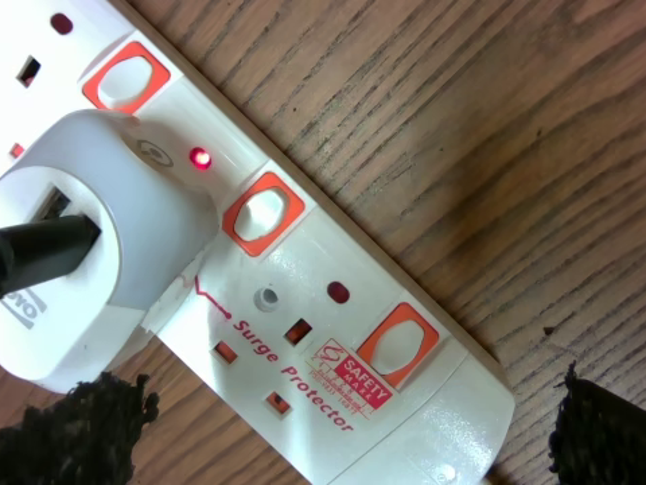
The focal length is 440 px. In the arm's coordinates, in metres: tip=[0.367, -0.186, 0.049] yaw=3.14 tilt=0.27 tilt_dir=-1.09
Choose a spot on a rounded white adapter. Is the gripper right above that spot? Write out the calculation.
Rounded white adapter: pixel (55, 330)
Where the gripper would land: (366, 342)
Error right in the picture: about -0.068 m
Error up in the picture: about 0.013 m
Picture right, in the arm's axes = (cos(yaw), sin(yaw)) = (cos(3.14), sin(3.14)) = (-1.000, 0.002)
Picture up, in the arm's axes = (-sin(yaw), cos(yaw)) = (-0.002, -1.000)
Move = error right * picture right + error up * picture up = -0.068 * (-1.000, 0.002) + 0.013 * (-0.002, -1.000) = (0.068, -0.013) m
Goal = tip + move = (0.367, -0.186) + (0.068, -0.013) = (0.435, -0.199) m
Length of the move = sqrt(0.068^2 + (-0.013)^2) = 0.069 m
Lined up (within 0.02 m)? 0.069 >= 0.02, so no
